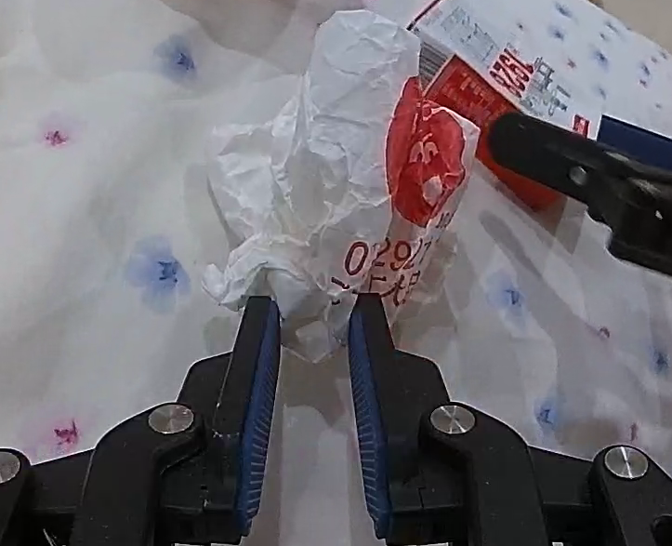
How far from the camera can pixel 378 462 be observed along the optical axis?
7.9cm

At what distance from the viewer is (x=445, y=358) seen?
16.4 cm

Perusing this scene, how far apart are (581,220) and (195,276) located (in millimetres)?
159

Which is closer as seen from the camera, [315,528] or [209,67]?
[315,528]

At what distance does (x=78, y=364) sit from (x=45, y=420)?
16mm

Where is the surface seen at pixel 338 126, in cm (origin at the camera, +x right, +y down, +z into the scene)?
(0.1, -3.1, 11.8)

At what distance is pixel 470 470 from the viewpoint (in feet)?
0.235

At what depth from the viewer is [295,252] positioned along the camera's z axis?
4.64 inches

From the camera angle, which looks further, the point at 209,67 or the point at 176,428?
the point at 209,67

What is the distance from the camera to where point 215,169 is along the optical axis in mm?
147

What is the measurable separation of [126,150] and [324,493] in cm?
10.5

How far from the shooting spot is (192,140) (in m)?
0.162

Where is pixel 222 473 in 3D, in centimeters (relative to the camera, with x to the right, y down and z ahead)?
(-1.5, 2.8, 7.3)

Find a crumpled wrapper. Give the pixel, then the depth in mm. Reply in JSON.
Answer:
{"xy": [335, 186], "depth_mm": 117}

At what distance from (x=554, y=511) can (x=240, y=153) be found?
0.112 meters

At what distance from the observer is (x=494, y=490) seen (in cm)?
6.7

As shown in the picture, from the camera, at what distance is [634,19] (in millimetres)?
754

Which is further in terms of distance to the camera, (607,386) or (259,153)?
(607,386)
